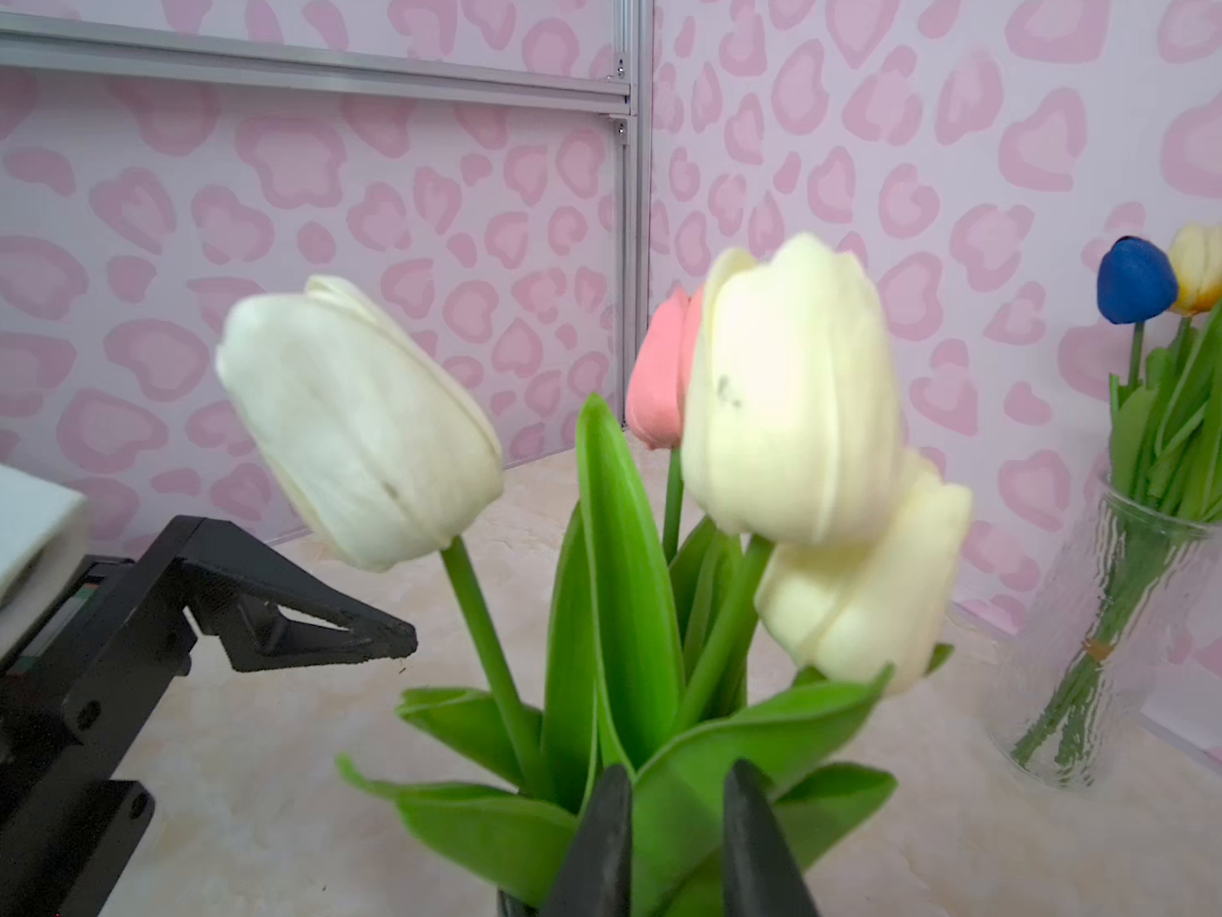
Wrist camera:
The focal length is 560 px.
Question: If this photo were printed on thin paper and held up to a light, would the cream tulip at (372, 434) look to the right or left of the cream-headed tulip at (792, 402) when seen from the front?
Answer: left

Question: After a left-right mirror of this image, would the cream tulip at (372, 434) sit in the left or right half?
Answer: right

